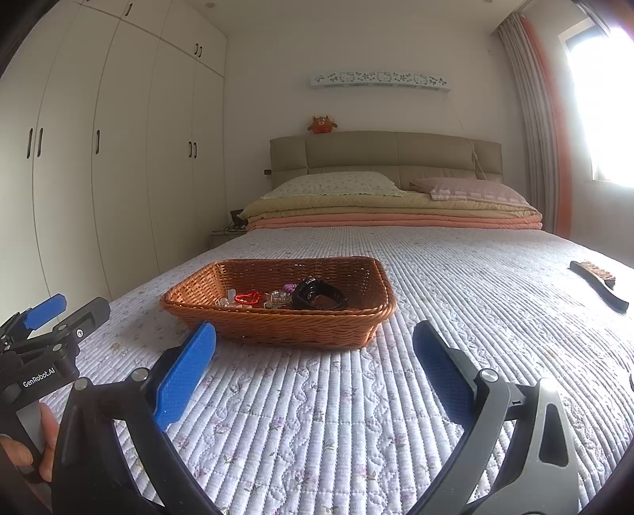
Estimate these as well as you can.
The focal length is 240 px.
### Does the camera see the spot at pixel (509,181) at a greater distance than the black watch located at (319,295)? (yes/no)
yes

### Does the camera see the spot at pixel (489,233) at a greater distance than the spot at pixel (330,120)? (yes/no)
no

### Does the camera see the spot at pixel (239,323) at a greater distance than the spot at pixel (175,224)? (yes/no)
no

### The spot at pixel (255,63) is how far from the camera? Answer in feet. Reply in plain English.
About 5.4 ft.

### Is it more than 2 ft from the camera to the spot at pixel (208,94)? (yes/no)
yes

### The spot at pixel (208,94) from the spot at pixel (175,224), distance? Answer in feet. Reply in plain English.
Approximately 3.8 ft.

